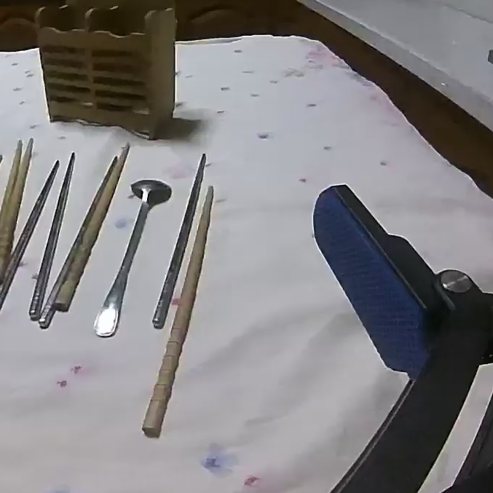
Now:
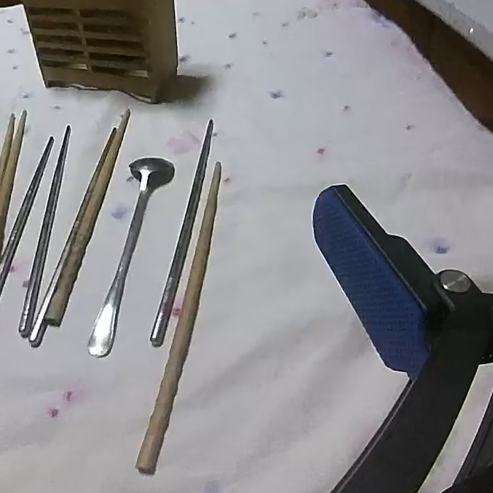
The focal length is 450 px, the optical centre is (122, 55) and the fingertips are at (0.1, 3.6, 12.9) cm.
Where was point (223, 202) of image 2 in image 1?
[215, 217]
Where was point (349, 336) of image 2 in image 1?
[340, 319]
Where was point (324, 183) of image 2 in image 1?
[321, 190]
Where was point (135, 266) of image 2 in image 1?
[137, 265]
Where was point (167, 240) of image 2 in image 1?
[166, 245]
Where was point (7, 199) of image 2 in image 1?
[17, 208]
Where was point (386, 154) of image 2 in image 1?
[364, 183]
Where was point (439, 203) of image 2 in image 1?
[413, 223]
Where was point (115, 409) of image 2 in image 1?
[120, 380]
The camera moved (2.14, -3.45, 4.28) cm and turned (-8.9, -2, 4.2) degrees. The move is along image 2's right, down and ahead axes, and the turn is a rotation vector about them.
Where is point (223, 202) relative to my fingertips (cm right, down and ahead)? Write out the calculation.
Same point in image 1: (215, 217)
Lens distortion: noticeable, but triangulation still works here
Without the rotation = (215, 217) rotated by (8.9, 2, -4.2) degrees = (236, 135)
Disparity in y = 135 - 202 = -67 px
Pixels from centre = 135 - 55 = 80 px
Depth = (focal length * move down - pixels from centre * move ahead) / disparity = (450 * (-3.45) - 80 * 4.28) / (-67) = (-1552.5 - 342.4) / (-67) = -1894.9 / (-67) = 28.3 cm
Right of the camera ~ 6.7 cm
Down from the camera ~ 9.8 cm
Offset = (right, down, depth) - fingertips = (6.7, 9.8, 28.3) - (0.1, 3.6, 12.9) = (6.6, 6.2, 15.4) cm
Between the fingers? no
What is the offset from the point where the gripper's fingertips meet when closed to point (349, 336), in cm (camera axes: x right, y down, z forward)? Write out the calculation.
Same point in image 1: (340, 319)
Lens distortion: too large to triangulate
Depth ~ 17.6 cm
Right of the camera ~ 11.7 cm
Down from the camera ~ 14.5 cm
Offset = (right, down, depth) - fingertips = (11.7, 14.5, 17.6) - (0.1, 3.6, 12.9) = (11.6, 10.9, 4.7) cm
Between the fingers? no
